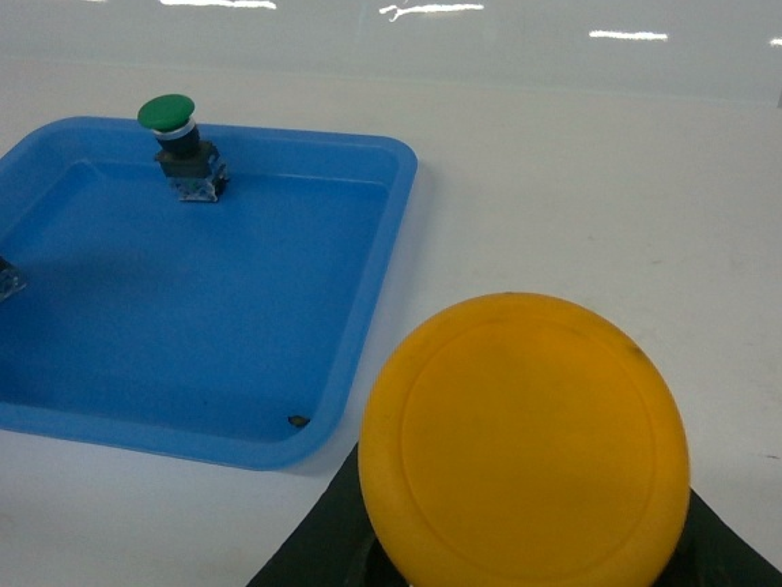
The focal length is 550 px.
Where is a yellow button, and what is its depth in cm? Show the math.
Pixel: (525, 443)
Opposite edges: (359, 439), (686, 439)
Span in pixels = 686 - 359 = 327 px
Real span ≈ 3.9 cm
Depth = focal length · real span / span in pixels = 550 · 3.9 / 327 = 6.6 cm
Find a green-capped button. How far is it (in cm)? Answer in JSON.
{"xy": [167, 112], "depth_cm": 37.1}
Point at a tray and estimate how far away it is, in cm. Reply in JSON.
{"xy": [206, 328], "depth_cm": 34.6}
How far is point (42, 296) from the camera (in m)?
0.370
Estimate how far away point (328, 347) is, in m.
0.333
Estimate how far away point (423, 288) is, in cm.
36.3
